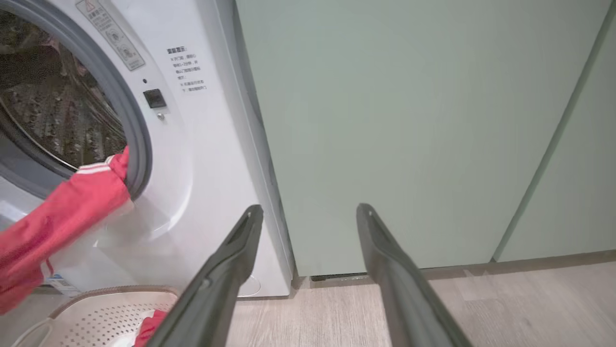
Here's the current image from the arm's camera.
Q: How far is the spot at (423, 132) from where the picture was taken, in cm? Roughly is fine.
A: 34
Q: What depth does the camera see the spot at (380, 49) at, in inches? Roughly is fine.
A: 11
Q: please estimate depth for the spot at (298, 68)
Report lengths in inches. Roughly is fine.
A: 11
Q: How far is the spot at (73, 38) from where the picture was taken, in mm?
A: 270
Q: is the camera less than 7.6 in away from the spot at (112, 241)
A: No.
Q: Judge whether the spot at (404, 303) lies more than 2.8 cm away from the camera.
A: Yes.
